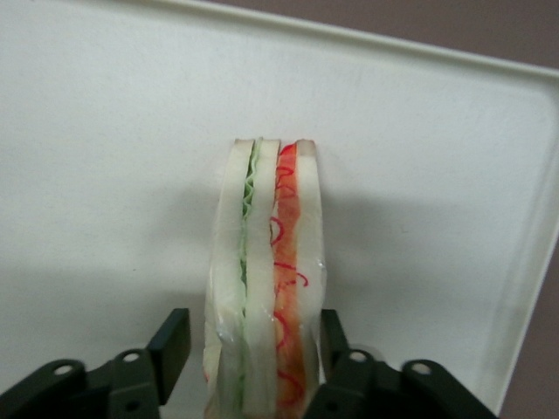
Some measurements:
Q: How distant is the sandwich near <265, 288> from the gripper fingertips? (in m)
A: That's about 0.03 metres.
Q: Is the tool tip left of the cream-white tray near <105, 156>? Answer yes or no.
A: no
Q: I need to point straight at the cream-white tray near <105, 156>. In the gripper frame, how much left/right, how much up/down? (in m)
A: It's 0.09 metres left and 0.08 metres up in the gripper's frame.
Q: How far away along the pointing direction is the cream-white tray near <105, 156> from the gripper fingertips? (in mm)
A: 42 millimetres ahead.
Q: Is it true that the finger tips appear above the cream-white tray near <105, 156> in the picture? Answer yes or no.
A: No.
